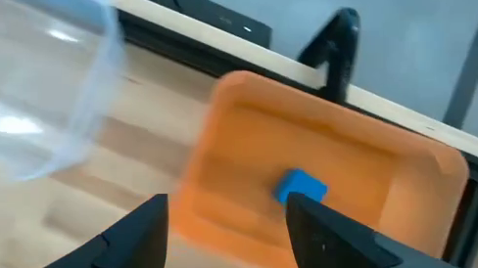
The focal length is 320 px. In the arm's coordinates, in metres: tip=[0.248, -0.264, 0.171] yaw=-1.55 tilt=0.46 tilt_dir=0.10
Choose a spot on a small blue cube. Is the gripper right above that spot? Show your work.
Small blue cube: pixel (298, 181)
Where the gripper would land: (220, 192)
Error right in the picture ≈ 0.062 m
Error up in the picture ≈ 0.010 m
Picture right, in the arm's axes = (cos(yaw), sin(yaw)) = (cos(-1.55), sin(-1.55)) = (0.021, -1.000)
Picture up, in the arm's axes = (-sin(yaw), cos(yaw)) = (1.000, 0.021)
Move = error right × picture right + error up × picture up = 0.062 × (0.021, -1.000) + 0.010 × (1.000, 0.021) = (0.011, -0.062) m
Target = tip + move = (0.248, -0.264) + (0.011, -0.062) = (0.259, -0.326) m
Length of the move = √(0.011² + (-0.062)²) = 0.063 m
Lined up (within 0.02 m)? 0.063 ≥ 0.02, so no
